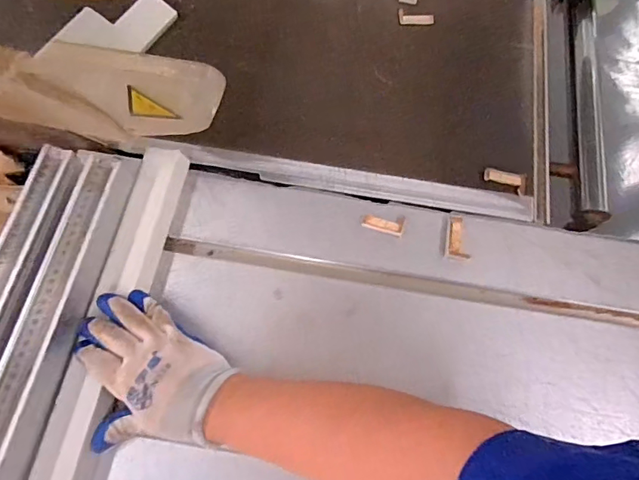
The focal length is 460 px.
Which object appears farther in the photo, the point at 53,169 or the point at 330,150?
the point at 330,150

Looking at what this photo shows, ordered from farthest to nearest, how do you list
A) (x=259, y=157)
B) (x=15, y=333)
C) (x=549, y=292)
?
(x=259, y=157)
(x=549, y=292)
(x=15, y=333)

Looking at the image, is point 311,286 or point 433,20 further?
point 433,20

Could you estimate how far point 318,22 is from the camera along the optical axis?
64.5cm

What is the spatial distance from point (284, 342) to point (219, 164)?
0.768ft

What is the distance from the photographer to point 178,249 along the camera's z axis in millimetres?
569

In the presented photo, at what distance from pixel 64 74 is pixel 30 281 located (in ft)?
0.68

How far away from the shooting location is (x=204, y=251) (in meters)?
0.57

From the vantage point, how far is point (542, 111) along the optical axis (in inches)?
23.72

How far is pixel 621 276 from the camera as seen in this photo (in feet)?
1.75

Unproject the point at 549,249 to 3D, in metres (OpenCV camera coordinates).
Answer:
(0.277, 0.011, 0.544)

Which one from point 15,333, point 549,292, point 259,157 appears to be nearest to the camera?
point 15,333

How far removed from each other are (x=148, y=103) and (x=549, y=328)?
1.613 ft

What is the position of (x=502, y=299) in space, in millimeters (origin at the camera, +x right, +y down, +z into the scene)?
(215, 69, 542)

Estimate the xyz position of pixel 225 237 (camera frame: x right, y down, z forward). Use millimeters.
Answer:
(-113, -5, 566)

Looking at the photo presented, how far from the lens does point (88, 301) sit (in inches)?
20.31

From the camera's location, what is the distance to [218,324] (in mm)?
523

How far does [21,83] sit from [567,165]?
673 mm

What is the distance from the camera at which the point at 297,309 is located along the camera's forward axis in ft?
1.78

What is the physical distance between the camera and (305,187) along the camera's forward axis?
57.7 cm

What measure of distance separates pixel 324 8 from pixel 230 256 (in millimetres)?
389

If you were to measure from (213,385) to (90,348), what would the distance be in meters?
0.13

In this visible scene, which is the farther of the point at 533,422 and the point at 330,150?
the point at 330,150
